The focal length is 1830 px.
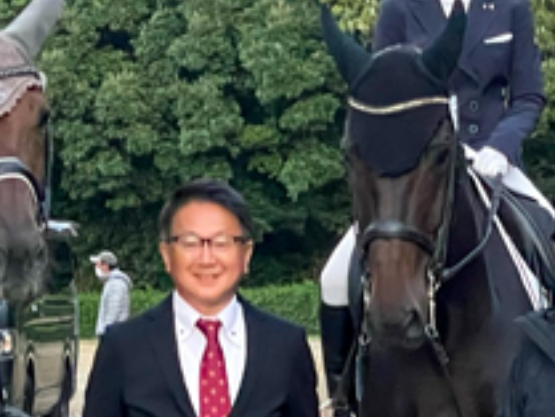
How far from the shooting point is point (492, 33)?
24.2 ft

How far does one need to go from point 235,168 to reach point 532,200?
37.2 meters

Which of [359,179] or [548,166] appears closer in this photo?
[359,179]

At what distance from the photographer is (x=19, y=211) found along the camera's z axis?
5.58 metres

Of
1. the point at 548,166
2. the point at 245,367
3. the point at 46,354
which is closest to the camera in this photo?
the point at 245,367

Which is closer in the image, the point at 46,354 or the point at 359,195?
the point at 359,195

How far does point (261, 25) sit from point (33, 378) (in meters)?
24.5

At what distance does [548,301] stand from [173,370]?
1990mm

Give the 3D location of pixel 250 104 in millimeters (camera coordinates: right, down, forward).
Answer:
(-635, -2512, 44792)

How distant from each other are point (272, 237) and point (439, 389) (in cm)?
3999

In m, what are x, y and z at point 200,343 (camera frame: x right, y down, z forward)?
(-0.23, 0.40, 5.45)

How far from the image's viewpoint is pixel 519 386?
512 cm

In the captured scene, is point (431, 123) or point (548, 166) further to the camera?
point (548, 166)

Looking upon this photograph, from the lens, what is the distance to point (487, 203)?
6.71 meters

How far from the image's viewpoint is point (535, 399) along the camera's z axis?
5.04 m

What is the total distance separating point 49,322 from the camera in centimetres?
2025

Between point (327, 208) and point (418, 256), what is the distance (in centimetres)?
3873

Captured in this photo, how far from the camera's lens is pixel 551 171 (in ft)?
134

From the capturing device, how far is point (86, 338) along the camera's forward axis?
44.3 meters

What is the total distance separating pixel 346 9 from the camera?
3938 cm

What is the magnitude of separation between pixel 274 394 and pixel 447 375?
1.24m

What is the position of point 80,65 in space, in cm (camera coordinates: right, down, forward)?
(-470, -344, 4462)

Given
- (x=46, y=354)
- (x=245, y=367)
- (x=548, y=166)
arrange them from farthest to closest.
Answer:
(x=548, y=166)
(x=46, y=354)
(x=245, y=367)
